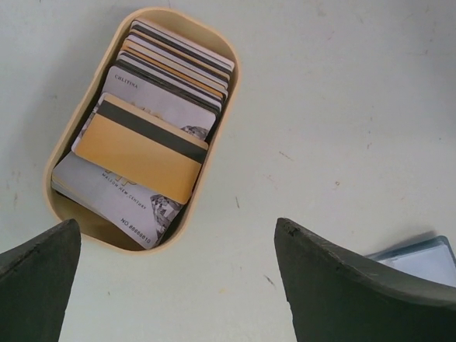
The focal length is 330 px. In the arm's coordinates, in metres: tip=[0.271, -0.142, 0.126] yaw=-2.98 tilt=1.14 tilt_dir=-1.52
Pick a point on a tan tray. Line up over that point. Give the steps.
Tan tray: pixel (99, 229)
Where the gripper would land: (149, 243)
Error right in the image: about -0.034 m
Error up in the image: about 0.009 m
Image right, in the arm's axes = (cos(yaw), sin(yaw)) = (cos(-2.98), sin(-2.98)) = (-0.987, -0.161)
Image up, in the arm's axes = (-sin(yaw), cos(yaw)) = (0.161, -0.987)
Move = error right * image right + error up * image up = -0.034 * (-0.987, -0.161) + 0.009 * (0.161, -0.987) = (0.035, -0.003) m
Goal = tip + move = (0.271, -0.142) + (0.035, -0.003) = (0.306, -0.145) m
Distance to move = sqrt(0.035^2 + (-0.003)^2) = 0.035 m
Lined up to begin with (within 0.02 m)? 0.035 >= 0.02, so no
